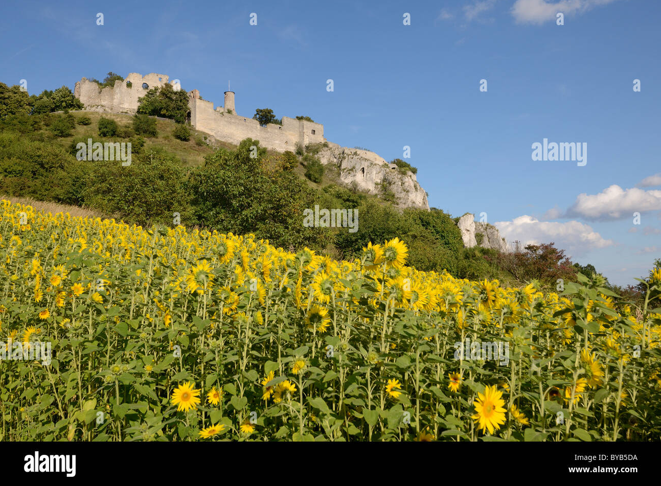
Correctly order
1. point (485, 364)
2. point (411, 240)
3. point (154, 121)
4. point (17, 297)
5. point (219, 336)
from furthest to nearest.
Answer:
point (154, 121) > point (411, 240) > point (17, 297) > point (219, 336) > point (485, 364)

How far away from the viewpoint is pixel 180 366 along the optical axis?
2411 mm

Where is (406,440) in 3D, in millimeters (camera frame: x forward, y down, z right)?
(1968, 1043, 400)

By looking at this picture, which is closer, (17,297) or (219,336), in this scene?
(219,336)

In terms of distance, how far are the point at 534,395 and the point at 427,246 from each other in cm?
2218

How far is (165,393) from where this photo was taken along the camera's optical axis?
287 centimetres

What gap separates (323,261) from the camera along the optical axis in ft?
9.39

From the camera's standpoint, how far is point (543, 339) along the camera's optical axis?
8.94ft

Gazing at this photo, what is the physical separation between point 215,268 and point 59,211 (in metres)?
11.7

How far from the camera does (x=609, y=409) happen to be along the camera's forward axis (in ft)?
7.26

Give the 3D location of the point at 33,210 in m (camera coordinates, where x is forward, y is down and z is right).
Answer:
(9.70, -0.84, -7.73)

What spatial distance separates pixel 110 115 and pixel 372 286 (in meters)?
70.3

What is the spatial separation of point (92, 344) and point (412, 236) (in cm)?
2622

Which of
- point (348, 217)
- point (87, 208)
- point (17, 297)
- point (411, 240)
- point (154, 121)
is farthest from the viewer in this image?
point (154, 121)

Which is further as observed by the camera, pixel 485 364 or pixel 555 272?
pixel 555 272

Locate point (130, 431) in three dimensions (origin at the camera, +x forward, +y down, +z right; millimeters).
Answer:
(1870, 947, -1005)

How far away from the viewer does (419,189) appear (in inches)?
2814

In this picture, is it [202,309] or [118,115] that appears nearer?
[202,309]

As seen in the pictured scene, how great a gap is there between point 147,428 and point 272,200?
15958 millimetres

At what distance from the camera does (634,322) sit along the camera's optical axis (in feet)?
8.00

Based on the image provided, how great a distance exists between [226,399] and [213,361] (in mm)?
263

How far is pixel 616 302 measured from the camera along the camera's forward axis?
217 centimetres

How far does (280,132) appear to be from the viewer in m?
73.8
